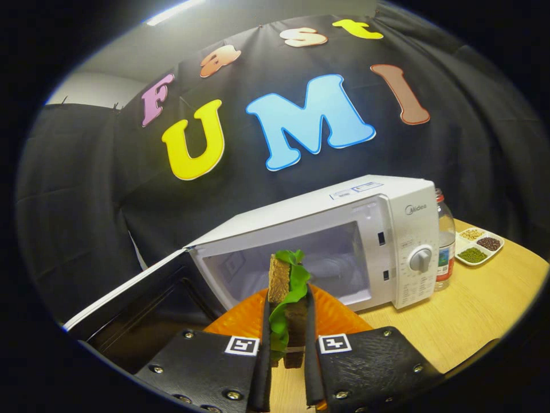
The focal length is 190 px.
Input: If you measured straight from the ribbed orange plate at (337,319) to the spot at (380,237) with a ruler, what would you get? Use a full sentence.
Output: The direct distance between the ribbed orange plate at (337,319) and the spot at (380,237) works out to 17.2 cm.
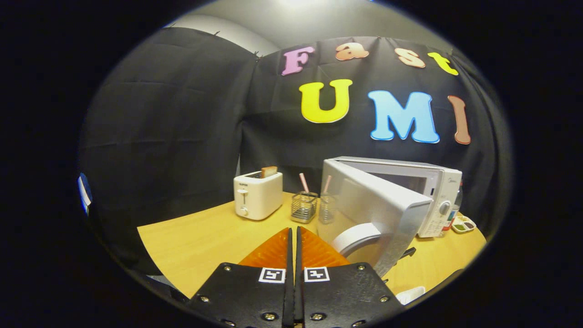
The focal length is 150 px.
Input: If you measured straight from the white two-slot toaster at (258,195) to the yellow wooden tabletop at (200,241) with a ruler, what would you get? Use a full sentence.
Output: The direct distance between the white two-slot toaster at (258,195) and the yellow wooden tabletop at (200,241) works out to 26.2 cm.
